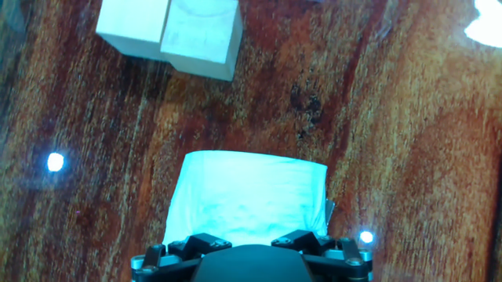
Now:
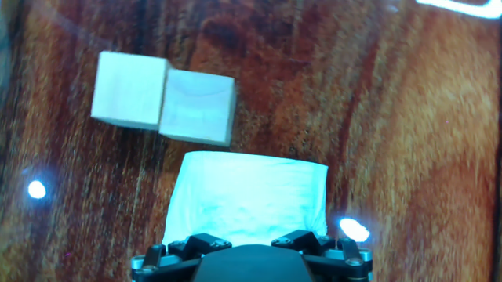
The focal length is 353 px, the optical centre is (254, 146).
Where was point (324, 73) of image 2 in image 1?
[333, 12]
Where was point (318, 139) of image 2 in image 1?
[322, 78]
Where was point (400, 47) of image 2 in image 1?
out of view
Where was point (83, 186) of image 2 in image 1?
[86, 110]
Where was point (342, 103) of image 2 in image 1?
[350, 43]
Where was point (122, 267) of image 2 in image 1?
[118, 192]
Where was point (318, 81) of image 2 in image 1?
[327, 21]
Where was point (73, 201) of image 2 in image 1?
[75, 125]
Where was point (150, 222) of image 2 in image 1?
[149, 150]
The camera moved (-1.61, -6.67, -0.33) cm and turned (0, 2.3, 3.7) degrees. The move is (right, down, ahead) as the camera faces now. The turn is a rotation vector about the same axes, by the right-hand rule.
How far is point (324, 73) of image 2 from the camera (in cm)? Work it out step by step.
In image 1: (333, 12)
Lens distortion: small
With the camera's turn undone = (333, 12) rotated by (0, -2.3, -3.7) degrees = (310, 9)
Disparity in y = 9 - 73 = -64 px
Pixels from centre = 9 - 146 = -137 px
Depth = (focal length * move down - pixels from centre * move ahead) / disparity = (353 * (-6.67) - (-137) * (-0.33)) / (-64) = (-2354.51 - 45.21) / (-64) = -2399.72 / (-64) = 37.5 cm
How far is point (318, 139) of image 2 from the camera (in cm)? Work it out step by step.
In image 1: (322, 78)
Lens distortion: small
With the camera's turn undone = (322, 78) rotated by (0, -2.3, -3.7) degrees = (303, 75)
Disparity in y = 75 - 139 = -64 px
Pixels from centre = 75 - 146 = -71 px
Depth = (focal length * move down - pixels from centre * move ahead) / disparity = (353 * (-6.67) - (-71) * (-0.33)) / (-64) = (-2354.51 - 23.43) / (-64) = -2377.94 / (-64) = 37.2 cm
